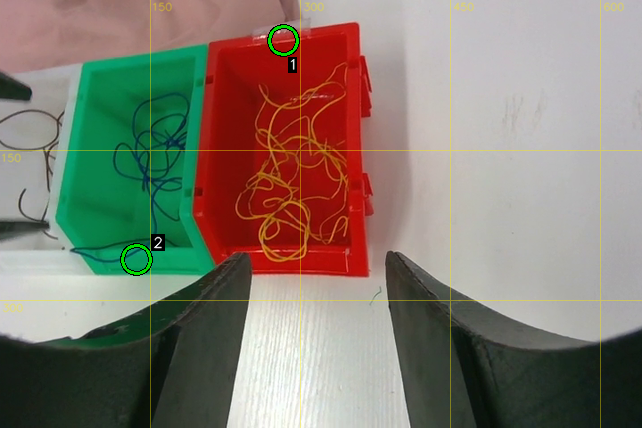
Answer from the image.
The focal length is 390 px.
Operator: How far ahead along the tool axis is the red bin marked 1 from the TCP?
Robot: approx. 7.9 inches
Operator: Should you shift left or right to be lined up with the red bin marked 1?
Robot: left
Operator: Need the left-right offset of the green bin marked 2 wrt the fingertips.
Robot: left: 5.9 inches
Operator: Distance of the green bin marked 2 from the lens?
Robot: approx. 12.5 inches
